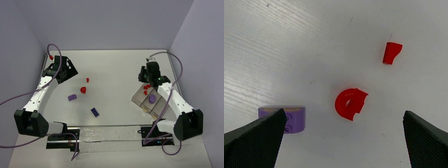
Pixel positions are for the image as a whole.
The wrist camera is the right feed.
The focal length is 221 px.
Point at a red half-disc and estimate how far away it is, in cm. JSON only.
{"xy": [351, 104], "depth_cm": 32.0}
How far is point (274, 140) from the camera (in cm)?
13.2
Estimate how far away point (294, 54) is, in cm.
29.8
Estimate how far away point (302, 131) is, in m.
0.322
